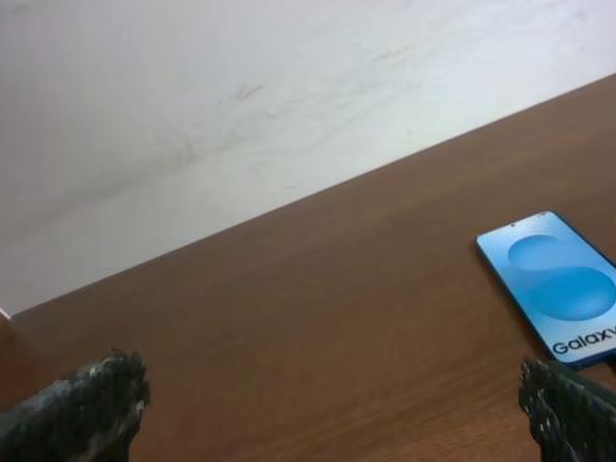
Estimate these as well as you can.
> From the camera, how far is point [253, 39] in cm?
roughly 54.1 centimetres
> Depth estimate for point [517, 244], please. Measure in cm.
roughly 34.8 centimetres
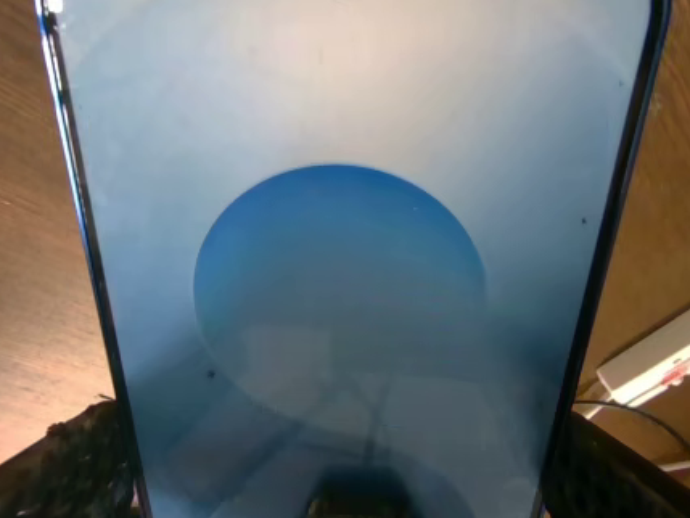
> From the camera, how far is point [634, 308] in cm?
roughly 40.5 centimetres
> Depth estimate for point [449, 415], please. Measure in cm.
roughly 8.5 centimetres
